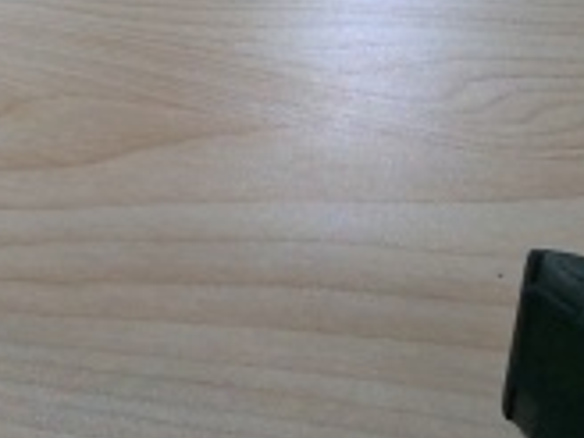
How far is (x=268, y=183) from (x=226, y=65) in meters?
0.038

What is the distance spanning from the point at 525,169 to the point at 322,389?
2.68 inches

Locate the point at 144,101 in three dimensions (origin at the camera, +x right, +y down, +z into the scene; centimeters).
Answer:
(-3.3, -2.6, 16.9)

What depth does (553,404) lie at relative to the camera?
0.093 m

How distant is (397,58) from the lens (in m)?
0.187

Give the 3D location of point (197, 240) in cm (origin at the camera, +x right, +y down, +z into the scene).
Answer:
(-1.8, 0.4, 14.5)

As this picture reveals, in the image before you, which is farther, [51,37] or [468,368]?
[51,37]

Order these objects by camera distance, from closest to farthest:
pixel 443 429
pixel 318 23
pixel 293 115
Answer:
pixel 443 429 → pixel 293 115 → pixel 318 23

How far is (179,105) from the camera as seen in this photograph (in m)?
0.170

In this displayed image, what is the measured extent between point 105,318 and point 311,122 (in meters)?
0.065

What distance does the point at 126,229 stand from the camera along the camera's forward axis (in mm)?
145

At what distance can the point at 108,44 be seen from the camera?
0.181 metres

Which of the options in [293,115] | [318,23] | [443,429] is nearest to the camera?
[443,429]

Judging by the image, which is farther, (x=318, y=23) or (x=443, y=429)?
(x=318, y=23)

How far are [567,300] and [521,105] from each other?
0.321ft

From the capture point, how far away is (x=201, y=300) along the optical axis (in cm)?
13.6

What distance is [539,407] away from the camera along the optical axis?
3.76 inches

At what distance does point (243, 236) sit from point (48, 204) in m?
0.039

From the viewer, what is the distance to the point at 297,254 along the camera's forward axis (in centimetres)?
14.6

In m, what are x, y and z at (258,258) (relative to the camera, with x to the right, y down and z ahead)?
(-0.007, 0.007, 0.144)

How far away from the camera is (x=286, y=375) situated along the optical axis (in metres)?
0.129

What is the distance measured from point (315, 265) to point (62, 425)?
0.054 m
